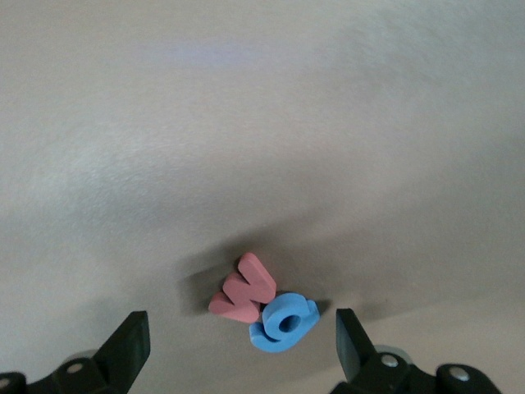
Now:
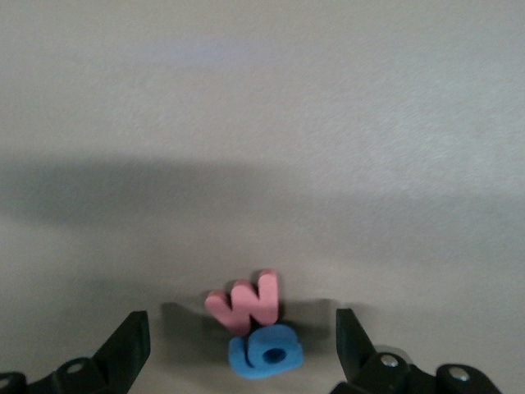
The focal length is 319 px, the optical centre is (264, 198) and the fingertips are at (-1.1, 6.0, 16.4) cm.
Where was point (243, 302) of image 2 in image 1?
[239, 293]
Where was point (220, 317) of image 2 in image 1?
[227, 315]
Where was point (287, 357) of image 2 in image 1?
[302, 321]
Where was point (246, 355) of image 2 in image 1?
[265, 333]
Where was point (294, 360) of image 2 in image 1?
[310, 321]
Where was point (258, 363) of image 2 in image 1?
[278, 335]
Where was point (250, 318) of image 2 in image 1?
[253, 302]
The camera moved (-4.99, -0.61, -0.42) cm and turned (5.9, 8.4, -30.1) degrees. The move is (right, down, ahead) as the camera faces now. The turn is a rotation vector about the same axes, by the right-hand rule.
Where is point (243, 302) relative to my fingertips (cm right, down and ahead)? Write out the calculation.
Same point in image 1: (239, 293)
Lens distortion: small
With the camera's turn undone = (239, 293) rotated by (-5.9, -8.4, 30.1) degrees = (135, 292)
Parallax in x = 135 - 243 = -108 px
Pixels from centre = 135 - 264 = -129 px
Depth = (focal length * move right - pixels from centre * move ahead) / parallax = (319 * (-4.99) - (-129) * (-0.42)) / (-108) = (-1591.81 - 54.18) / (-108) = -1645.99 / (-108) = 15.2 cm
Right of the camera = (x - centre x) * depth / focal length = (243 - 264) * 15.2 / 319 = -1.0 cm
Down from the camera = (y - centre y) * depth / focal length = (302 - 198) * 15.2 / 319 = 5.0 cm
From the fingertips = (right, down, depth) - fingertips = (-1.0, 5.0, 15.2) - (-1.1, 6.0, 16.4) = (0.1, -1.0, -1.2) cm
Between the fingers? maybe
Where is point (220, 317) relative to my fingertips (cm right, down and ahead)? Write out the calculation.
Same point in image 1: (227, 315)
Lens distortion: small
With the camera's turn undone = (227, 315) rotated by (-5.9, -8.4, 30.1) degrees = (110, 308)
Parallax in x = 110 - 220 = -110 px
Pixels from centre = 110 - 264 = -154 px
Depth = (focal length * move right - pixels from centre * move ahead) / parallax = (319 * (-4.99) - (-154) * (-0.42)) / (-110) = (-1591.81 - 64.68) / (-110) = -1656.49 / (-110) = 15.1 cm
Right of the camera = (x - centre x) * depth / focal length = (220 - 264) * 15.1 / 319 = -2.1 cm
Down from the camera = (y - centre y) * depth / focal length = (317 - 198) * 15.1 / 319 = 5.6 cm
From the fingertips = (right, down, depth) - fingertips = (-2.1, 5.6, 15.1) - (-1.1, 6.0, 16.4) = (-1.0, -0.4, -1.3) cm
Between the fingers? yes
